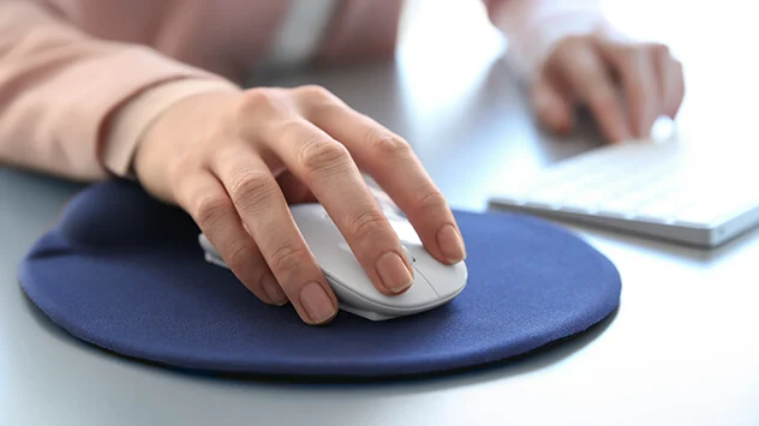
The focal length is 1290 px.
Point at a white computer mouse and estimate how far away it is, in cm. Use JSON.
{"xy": [358, 281], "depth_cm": 46.2}
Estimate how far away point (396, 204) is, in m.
0.499
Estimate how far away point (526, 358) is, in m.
0.442
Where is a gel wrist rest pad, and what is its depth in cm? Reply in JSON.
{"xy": [226, 329], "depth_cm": 45.5}
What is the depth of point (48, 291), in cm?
49.1
